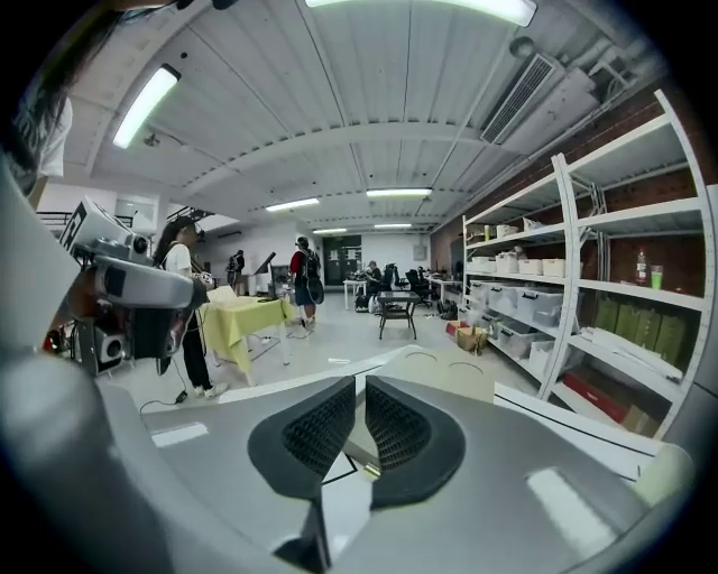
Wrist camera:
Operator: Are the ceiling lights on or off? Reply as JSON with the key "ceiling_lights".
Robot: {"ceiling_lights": "on"}
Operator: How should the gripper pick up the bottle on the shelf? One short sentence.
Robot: Grip it gently around the body and keep it upright as you lift.
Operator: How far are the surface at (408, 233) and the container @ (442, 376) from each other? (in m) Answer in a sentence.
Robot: The surface at (408, 233) and the container @ (442, 376) sit about 5.30 m from each other.
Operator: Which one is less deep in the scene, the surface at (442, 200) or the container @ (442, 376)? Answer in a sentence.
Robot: Checking the surface at (442, 200) against the container @ (442, 376), the one with less depth is the container @ (442, 376).
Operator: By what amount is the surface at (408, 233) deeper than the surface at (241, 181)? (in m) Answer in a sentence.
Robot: With the surface at (241, 181) set to zero depth, the surface at (408, 233) sits at 2.59 m.
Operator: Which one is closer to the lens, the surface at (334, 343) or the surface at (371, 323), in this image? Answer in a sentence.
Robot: Depth-wise, of the surface at (334, 343) and the surface at (371, 323), the nearer is the surface at (334, 343).
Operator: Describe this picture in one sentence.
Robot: A fisheye view past two black gripper fingers shows a bright workshop with white shelving on the right, a table under a yellow-green cover on the left, and several people further back.
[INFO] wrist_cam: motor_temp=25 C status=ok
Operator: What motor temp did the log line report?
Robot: 25 C
